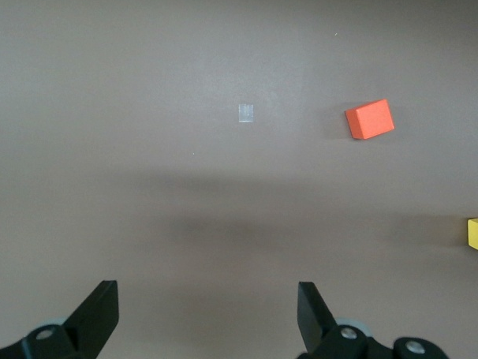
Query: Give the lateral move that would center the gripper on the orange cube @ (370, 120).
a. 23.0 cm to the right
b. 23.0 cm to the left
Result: a
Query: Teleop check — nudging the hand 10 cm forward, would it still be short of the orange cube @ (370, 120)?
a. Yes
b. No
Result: a
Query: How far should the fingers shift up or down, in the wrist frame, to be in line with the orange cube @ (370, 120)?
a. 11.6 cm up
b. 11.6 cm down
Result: a
